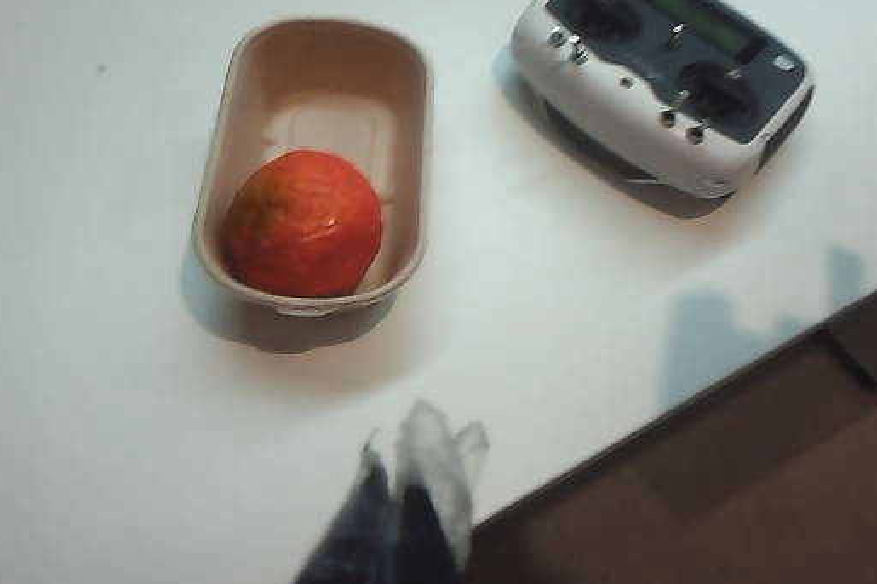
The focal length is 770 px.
- Please estimate how far the beige paper lunchbox at (343, 87) lies ahead of the gripper tips along its pointing axis. (Unit: mm)
- about 388 mm
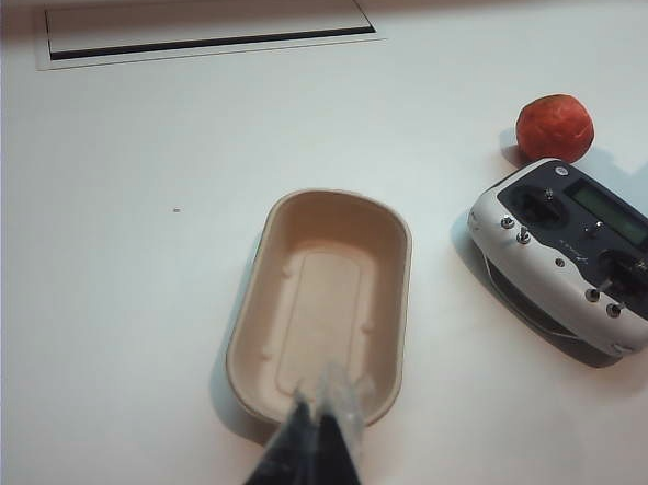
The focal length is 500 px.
- Please estimate how far the beige paper lunchbox at (325, 301) lies ahead of the gripper tips along its pointing axis. (Unit: mm)
- about 252 mm
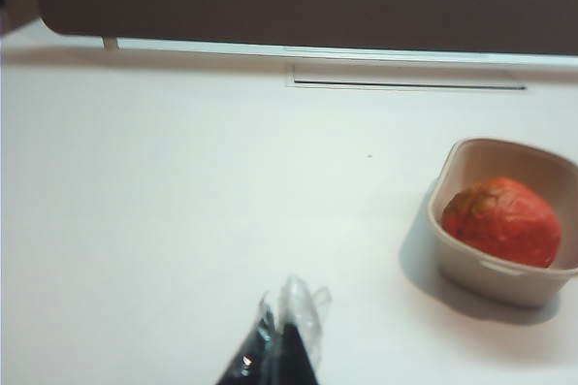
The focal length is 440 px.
- Please estimate how far the beige paper lunchbox at (477, 159) lies ahead of the gripper tips along its pointing axis. (Unit: mm)
- about 307 mm
